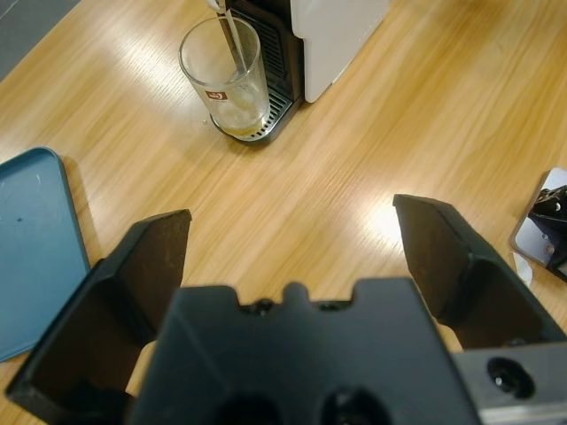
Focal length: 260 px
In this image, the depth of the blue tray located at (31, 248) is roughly 31.5 centimetres.
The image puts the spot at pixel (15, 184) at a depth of 33.4 centimetres.
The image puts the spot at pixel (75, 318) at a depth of 6.3 centimetres.
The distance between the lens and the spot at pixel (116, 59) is 36.6 centimetres.
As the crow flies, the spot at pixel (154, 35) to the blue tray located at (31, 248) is 32.9 centimetres.
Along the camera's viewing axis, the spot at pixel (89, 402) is 5.7 centimetres out.
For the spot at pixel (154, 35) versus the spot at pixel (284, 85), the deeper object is the spot at pixel (154, 35).
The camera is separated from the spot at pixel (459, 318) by 8.3 centimetres.
